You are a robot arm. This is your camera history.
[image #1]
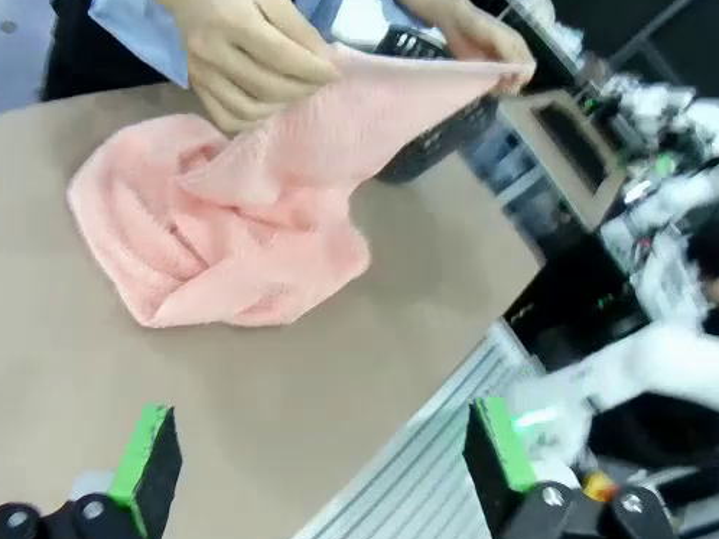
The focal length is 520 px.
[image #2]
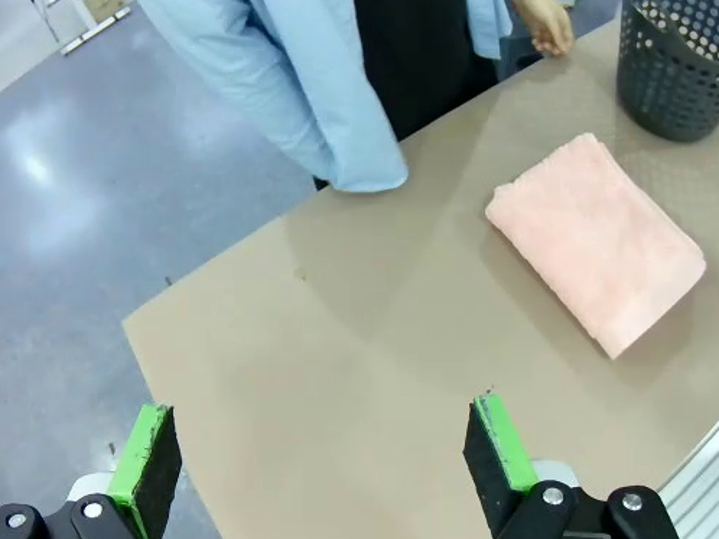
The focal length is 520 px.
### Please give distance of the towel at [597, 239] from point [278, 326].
approximately 0.415 metres

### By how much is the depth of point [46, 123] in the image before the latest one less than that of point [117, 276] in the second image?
1.235 metres

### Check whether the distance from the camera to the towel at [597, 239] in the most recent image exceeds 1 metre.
no

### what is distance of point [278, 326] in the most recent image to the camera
approximately 0.664 metres

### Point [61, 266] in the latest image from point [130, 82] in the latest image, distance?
approximately 1.038 metres

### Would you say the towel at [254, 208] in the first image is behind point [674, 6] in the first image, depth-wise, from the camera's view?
no

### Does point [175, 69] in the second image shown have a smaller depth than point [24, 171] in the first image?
no

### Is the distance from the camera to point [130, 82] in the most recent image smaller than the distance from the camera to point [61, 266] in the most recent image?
no

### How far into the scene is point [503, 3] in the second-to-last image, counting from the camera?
approximately 4.258 metres

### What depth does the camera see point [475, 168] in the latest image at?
approximately 0.738 metres

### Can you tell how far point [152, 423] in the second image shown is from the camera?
approximately 0.118 metres

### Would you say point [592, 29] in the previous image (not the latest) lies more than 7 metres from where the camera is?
no

